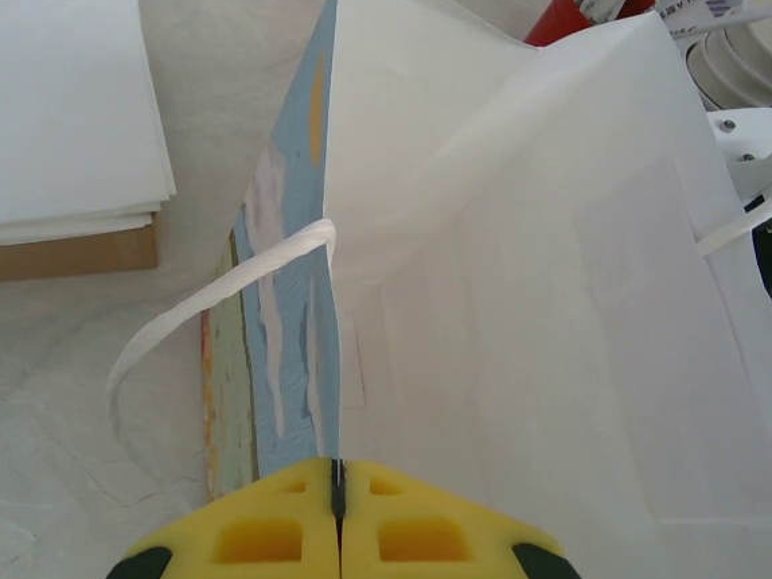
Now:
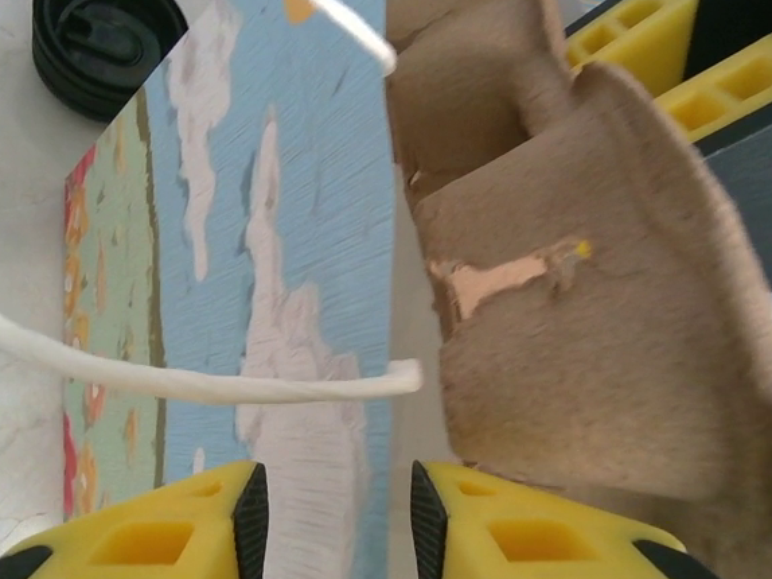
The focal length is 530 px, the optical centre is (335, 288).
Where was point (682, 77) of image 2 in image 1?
out of view
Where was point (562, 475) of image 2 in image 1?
moved
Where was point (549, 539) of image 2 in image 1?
on the gripper
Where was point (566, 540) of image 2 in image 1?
on the gripper
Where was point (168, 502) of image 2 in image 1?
on the gripper
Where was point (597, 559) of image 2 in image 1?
on the gripper
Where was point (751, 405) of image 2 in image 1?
out of view
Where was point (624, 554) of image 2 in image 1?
on the gripper
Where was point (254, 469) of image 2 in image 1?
on the gripper
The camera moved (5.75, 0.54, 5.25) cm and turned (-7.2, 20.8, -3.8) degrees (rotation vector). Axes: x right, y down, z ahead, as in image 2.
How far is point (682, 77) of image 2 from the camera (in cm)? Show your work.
In image 1: out of view, so can't triangulate
Depth by eye ≈ 14.6 cm
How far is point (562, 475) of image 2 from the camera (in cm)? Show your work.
In image 1: it moved, so can't triangulate
Depth by eye ≈ 7.8 cm
